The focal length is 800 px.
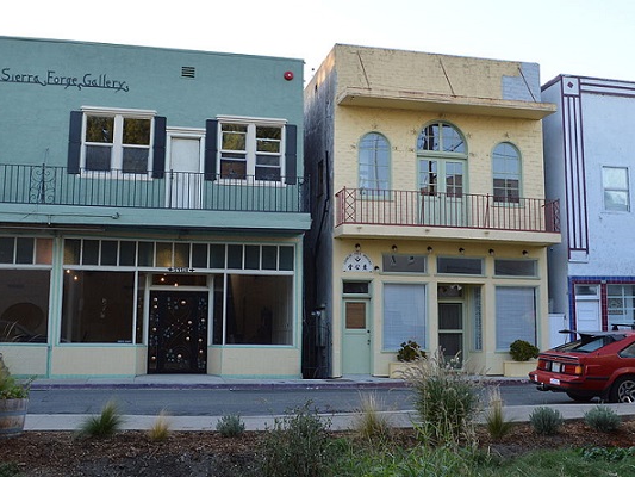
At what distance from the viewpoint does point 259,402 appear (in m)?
14.1

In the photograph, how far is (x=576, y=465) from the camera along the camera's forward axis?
309 inches

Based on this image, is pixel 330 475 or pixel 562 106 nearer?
pixel 330 475

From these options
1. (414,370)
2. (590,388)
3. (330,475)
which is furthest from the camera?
(590,388)

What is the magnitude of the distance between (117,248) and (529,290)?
1110 cm

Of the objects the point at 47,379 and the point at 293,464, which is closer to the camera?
the point at 293,464

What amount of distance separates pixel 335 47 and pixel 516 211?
6693 mm

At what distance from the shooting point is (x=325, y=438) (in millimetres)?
7398

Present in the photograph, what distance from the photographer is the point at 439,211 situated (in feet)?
70.2

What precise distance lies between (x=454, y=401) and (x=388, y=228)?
38.4ft

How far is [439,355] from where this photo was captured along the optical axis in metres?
9.10

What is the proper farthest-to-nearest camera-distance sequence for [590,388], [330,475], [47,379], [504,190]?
[504,190] → [47,379] → [590,388] → [330,475]

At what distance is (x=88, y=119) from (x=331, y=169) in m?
6.24

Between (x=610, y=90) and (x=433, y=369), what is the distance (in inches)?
672

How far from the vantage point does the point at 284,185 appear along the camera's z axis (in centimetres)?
2023

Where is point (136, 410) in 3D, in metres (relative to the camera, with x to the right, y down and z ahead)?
(-2.79, 2.65, 12.30)

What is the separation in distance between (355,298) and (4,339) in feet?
28.1

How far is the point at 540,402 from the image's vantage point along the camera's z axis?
574 inches

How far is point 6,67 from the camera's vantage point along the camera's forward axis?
19339mm

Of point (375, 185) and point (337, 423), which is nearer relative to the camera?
point (337, 423)

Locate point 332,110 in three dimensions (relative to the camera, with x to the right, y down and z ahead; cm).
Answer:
(41, -340, 2112)

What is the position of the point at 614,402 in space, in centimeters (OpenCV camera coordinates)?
(518, 286, 1383)

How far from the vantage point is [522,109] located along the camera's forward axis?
21462mm
